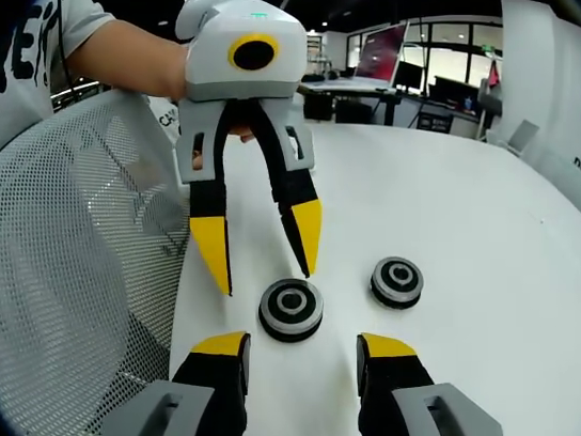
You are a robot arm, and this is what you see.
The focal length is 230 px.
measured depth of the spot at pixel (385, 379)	0.06 m.
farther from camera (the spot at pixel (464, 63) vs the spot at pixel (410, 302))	The spot at pixel (464, 63).
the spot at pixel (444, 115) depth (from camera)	1.63 m.
